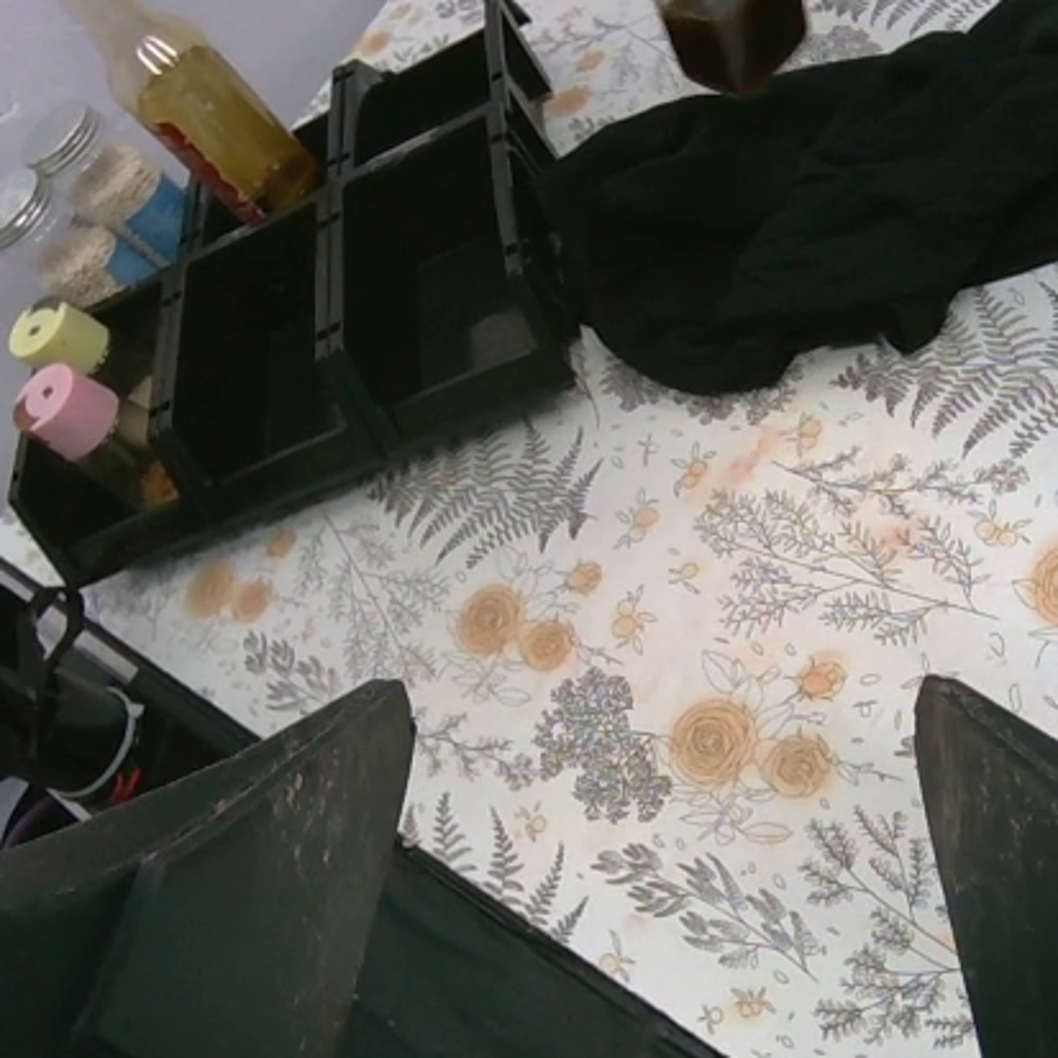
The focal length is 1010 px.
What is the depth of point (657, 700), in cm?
46.9
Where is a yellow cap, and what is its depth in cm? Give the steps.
Position in the image: (49, 331)
Edge pixels: (19, 321), (104, 363)
Size in the image = √((104 - 19)² + (363 - 321)²) = 95 px
Actual size ≈ 5.6 cm
Distance = focal length × actual size / size in the image = 1010 × 5.6 / 95 = 59.5 cm
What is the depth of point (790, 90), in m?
0.532
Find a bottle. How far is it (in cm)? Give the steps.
Position in the image: (175, 83)
Edge pixels: (121, 106), (201, 34)
Size in the image = √((201 - 121)² + (106 - 34)²) = 108 px
Actual size ≈ 6.5 cm
Distance = focal length × actual size / size in the image = 1010 × 6.5 / 108 = 60.8 cm
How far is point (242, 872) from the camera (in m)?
0.092
